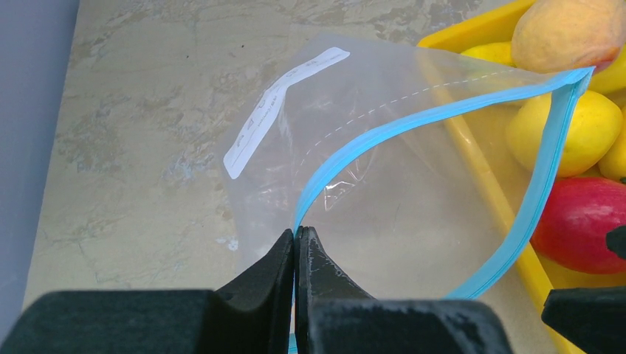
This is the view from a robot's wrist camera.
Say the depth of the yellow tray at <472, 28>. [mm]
Around 303 millimetres.
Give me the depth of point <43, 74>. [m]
Maybe 0.483 metres.
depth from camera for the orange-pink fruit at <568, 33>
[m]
Its depth is about 0.239 metres.
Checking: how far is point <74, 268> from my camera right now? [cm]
Roughly 39.2 centimetres from the viewpoint.
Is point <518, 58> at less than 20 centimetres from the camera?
Nope
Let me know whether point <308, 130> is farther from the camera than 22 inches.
Nope
